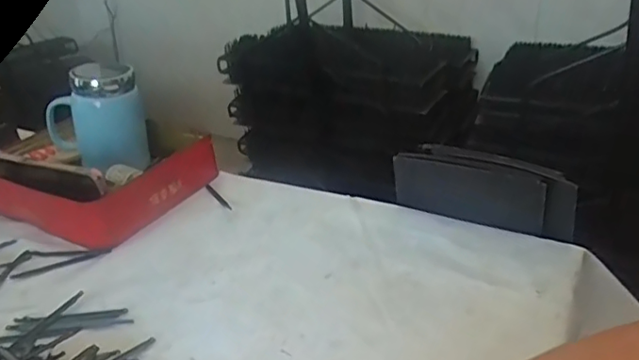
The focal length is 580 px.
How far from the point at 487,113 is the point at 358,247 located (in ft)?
2.450

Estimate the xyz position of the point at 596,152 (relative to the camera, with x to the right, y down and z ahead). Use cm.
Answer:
(57.6, -5.8, 119.8)

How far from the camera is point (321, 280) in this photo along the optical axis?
1.742 feet

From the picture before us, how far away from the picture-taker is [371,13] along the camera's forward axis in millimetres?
1424

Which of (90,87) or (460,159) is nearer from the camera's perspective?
(460,159)

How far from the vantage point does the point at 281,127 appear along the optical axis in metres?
1.478

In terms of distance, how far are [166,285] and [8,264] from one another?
178 mm

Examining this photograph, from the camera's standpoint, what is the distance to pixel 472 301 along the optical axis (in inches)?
19.51

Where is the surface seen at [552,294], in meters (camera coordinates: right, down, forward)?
(0.198, 0.097, 0.488)

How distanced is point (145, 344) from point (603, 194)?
983 mm

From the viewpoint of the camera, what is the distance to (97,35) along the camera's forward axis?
200.8 cm

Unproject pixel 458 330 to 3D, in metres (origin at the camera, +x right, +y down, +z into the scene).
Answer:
(0.114, 0.123, 0.472)

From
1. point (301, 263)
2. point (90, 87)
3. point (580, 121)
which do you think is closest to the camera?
point (301, 263)

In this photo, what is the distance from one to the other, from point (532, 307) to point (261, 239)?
0.264m

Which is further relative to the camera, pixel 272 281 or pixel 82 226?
pixel 82 226

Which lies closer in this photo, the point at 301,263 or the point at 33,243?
the point at 301,263

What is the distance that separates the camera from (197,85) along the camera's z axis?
1970mm

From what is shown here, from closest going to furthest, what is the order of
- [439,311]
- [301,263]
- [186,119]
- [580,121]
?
[439,311], [301,263], [580,121], [186,119]

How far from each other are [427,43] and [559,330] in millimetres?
1032

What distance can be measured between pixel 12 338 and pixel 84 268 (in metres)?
0.096

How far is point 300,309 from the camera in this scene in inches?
19.49

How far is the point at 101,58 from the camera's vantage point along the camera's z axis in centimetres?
205.0

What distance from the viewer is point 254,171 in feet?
5.210
